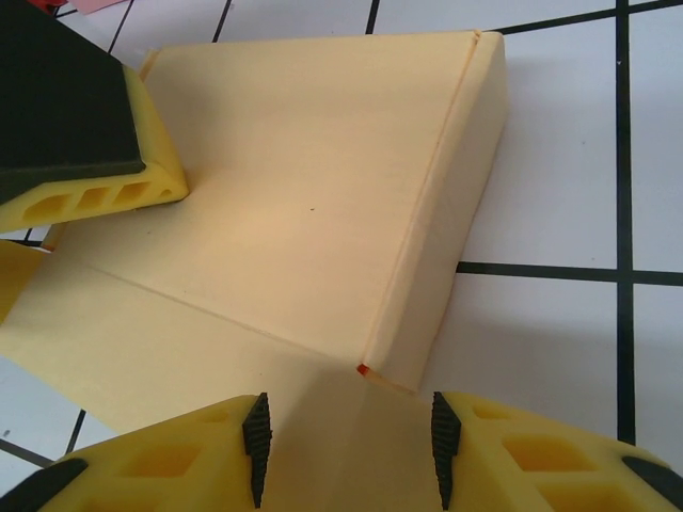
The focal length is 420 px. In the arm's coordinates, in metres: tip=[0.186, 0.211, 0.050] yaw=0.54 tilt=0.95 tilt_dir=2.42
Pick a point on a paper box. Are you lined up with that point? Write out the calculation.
Paper box: pixel (299, 191)
Where the gripper would land if lowered straight down: (357, 417)
Error right in the picture ≈ -0.015 m
Error up in the picture ≈ 0.063 m
Picture right, in the arm's axes = (cos(yaw), sin(yaw)) = (cos(0.54), sin(0.54)) = (0.858, 0.514)
Picture up, in the arm's axes = (-sin(yaw), cos(yaw)) = (-0.514, 0.858)
Move = error right × picture right + error up × picture up = -0.015 × (0.858, 0.514) + 0.063 × (-0.514, 0.858) = (-0.045, 0.046) m
New position = tip + move = (0.186, 0.211) + (-0.045, 0.046) = (0.141, 0.257) m
Distance to move = √((-0.045)² + 0.046²) = 0.064 m
Lined up (within 0.02 m)? 0.064 ≥ 0.02, so no
